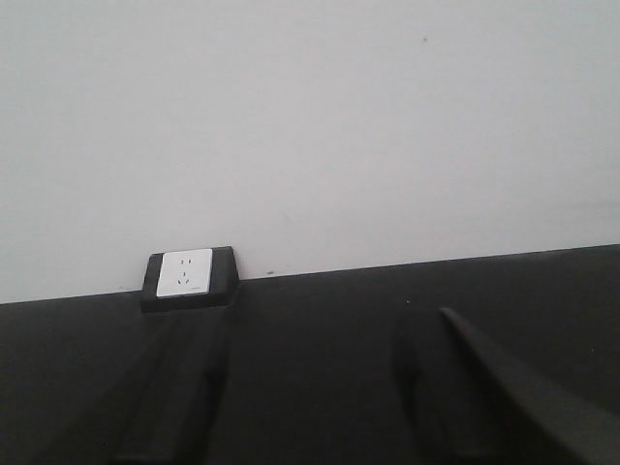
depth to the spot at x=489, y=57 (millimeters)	724
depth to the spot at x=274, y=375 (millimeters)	590
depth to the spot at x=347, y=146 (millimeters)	774
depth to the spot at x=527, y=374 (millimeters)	93
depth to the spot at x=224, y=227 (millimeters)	826
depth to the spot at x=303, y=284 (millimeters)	809
